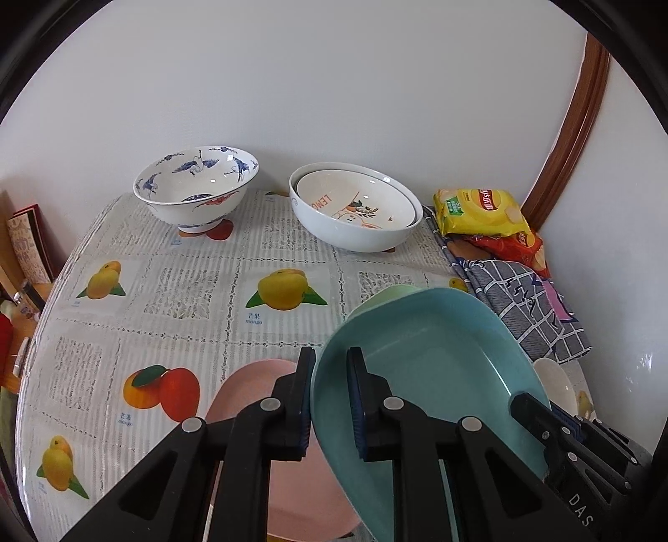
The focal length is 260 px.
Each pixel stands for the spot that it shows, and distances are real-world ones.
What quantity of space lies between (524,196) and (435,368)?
656 millimetres

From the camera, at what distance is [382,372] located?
0.132 m

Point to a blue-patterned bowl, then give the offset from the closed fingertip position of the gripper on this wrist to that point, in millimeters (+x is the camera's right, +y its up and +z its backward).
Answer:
(196, 187), offset (-214, 200, -218)

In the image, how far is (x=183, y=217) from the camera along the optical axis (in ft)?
0.853

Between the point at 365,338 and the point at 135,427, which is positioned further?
the point at 135,427

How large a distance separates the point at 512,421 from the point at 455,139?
0.489 metres

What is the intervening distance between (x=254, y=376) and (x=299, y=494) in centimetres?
10.7

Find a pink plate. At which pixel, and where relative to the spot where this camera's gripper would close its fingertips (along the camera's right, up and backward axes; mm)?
[250,388], offset (-65, -46, -63)

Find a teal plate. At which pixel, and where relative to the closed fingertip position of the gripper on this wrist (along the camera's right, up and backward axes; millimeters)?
(422, 375), offset (54, -14, -6)

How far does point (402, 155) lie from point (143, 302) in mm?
474

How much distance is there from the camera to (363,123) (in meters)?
0.368

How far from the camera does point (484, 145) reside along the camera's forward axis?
1.328 ft

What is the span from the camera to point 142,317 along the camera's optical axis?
0.735 feet

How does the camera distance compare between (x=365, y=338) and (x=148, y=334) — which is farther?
(x=148, y=334)

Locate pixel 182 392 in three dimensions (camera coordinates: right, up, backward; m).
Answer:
(-0.134, -0.092, -0.192)

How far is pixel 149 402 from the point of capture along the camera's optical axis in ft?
0.577

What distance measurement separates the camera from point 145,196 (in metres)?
0.258

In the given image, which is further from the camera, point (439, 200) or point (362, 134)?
point (439, 200)

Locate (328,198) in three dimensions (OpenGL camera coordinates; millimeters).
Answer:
(-2, 151, -403)

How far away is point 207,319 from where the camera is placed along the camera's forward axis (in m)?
0.243
